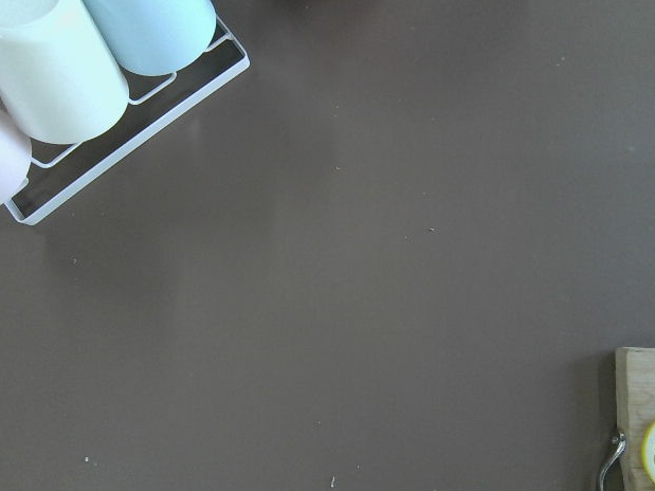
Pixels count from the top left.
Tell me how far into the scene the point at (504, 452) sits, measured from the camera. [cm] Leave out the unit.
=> 36.9
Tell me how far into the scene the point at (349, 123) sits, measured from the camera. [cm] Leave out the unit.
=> 40.6
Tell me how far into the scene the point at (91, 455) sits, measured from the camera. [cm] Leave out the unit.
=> 37.3
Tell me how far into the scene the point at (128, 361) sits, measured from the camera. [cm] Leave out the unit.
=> 38.3
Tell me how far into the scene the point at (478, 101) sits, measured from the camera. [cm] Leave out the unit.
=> 40.7
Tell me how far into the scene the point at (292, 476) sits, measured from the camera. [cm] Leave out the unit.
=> 36.9
